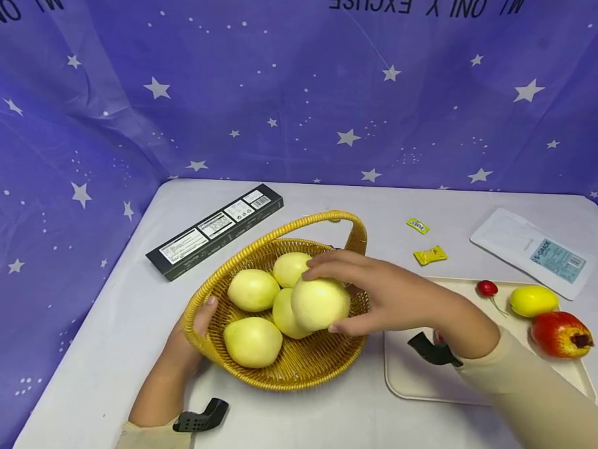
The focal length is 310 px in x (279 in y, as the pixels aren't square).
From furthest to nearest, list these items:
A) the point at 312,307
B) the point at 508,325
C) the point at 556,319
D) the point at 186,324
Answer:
the point at 508,325
the point at 556,319
the point at 312,307
the point at 186,324

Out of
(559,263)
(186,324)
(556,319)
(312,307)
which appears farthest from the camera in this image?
(559,263)

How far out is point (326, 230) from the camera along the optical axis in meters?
0.640

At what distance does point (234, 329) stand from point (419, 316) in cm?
26.3

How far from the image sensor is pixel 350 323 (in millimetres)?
337

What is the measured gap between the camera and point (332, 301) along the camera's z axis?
0.355 metres

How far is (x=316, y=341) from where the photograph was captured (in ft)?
1.627

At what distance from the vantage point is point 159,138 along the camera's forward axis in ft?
2.109

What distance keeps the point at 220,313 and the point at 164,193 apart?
14.71 inches

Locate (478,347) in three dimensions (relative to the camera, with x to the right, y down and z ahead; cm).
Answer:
(18.3, 14.0, 30.4)

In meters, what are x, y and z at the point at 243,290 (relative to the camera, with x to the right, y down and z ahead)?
(-0.085, 0.113, 0.491)

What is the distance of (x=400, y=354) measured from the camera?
1.567ft

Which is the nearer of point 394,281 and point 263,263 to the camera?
point 394,281

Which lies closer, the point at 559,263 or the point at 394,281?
the point at 394,281

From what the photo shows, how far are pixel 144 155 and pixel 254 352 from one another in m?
0.499

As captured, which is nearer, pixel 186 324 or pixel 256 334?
pixel 186 324

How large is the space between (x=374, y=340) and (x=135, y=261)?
1.521 ft

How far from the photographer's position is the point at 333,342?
49.5cm

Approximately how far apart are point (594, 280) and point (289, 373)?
57.6cm

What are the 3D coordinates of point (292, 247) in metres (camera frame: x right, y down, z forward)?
(-0.010, 0.043, 0.531)

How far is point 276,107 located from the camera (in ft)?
1.935

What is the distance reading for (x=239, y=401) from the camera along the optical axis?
459 mm

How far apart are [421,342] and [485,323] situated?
0.323ft
